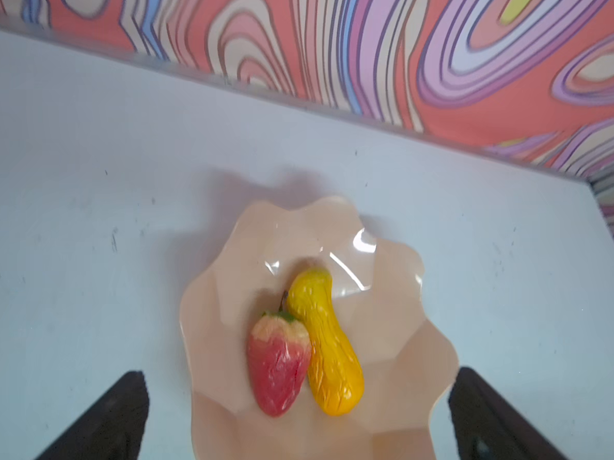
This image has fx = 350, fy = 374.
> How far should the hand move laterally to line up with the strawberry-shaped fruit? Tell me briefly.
9 mm to the left, more or less.
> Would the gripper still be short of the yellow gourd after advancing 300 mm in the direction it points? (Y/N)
N
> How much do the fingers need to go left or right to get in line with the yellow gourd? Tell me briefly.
Roughly 36 mm to the right.
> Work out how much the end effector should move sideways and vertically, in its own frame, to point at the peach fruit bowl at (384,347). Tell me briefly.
Go 96 mm to the right and 198 mm down.
